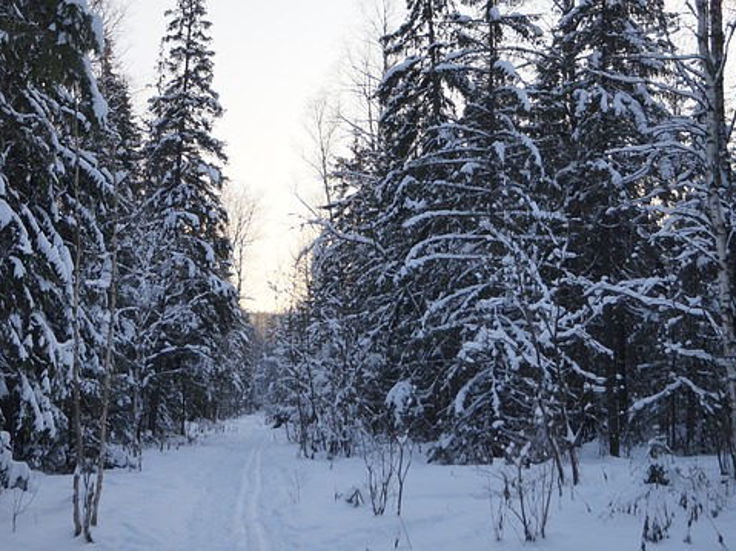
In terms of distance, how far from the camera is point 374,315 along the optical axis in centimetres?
1785

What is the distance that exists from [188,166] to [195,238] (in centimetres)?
288

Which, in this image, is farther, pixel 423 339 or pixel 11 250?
pixel 423 339

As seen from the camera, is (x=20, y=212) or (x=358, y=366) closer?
(x=20, y=212)

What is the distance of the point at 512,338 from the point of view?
478 inches

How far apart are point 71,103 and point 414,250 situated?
7.24 m

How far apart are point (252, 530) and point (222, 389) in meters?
23.0

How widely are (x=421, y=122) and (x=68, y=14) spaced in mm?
11161

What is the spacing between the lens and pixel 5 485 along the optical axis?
9.04m

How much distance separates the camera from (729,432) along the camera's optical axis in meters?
7.70

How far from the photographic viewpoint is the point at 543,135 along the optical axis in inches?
639

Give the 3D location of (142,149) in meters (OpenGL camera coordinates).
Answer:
(-9.13, 5.09, -22.34)

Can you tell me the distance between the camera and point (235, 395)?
42778mm

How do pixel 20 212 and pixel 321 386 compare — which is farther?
pixel 321 386

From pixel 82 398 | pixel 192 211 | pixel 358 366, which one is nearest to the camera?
pixel 82 398

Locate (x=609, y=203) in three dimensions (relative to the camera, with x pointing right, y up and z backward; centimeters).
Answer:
(639, 191, -1476)

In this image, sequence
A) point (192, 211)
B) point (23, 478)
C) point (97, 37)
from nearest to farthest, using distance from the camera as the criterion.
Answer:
point (97, 37) → point (23, 478) → point (192, 211)

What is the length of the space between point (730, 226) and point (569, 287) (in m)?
5.17

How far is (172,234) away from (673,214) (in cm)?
1650

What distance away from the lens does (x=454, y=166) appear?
14.0 metres

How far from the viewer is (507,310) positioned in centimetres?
1290

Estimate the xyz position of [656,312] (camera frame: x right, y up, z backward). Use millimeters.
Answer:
(6889, -880, -13294)

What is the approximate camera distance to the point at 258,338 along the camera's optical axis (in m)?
70.2
